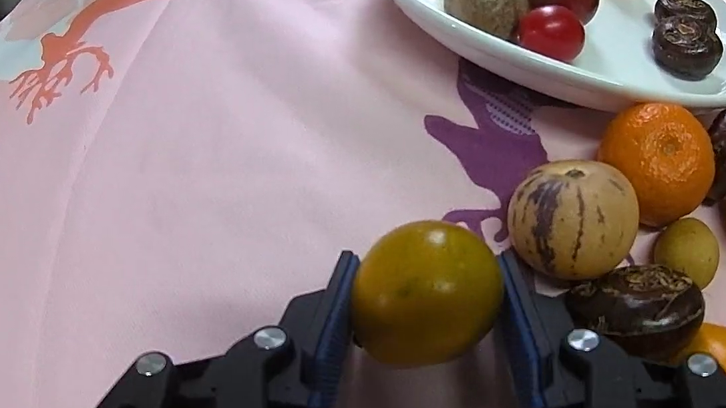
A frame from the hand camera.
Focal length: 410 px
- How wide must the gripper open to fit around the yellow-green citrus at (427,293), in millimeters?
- Maybe 38 millimeters.
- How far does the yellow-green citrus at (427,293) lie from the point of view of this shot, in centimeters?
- Around 9.0 centimeters.
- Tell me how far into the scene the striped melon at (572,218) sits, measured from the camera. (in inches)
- The depth is 4.2 inches.
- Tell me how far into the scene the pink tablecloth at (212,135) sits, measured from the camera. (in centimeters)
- 15.5 centimeters from the camera.
